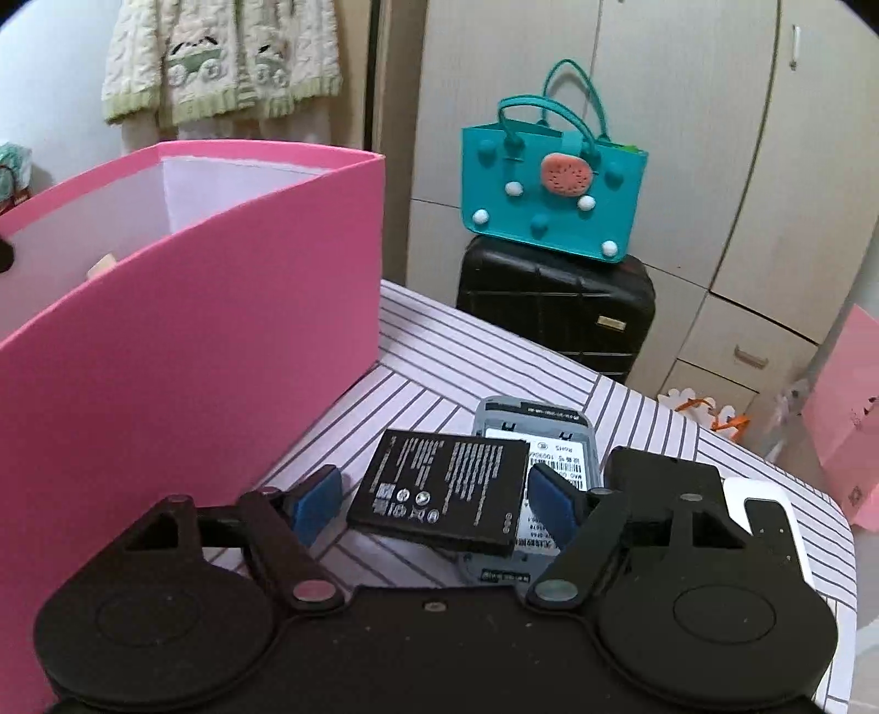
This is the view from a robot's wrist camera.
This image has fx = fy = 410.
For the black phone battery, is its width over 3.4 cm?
yep
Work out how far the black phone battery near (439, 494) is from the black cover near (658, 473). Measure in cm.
~10.4 cm
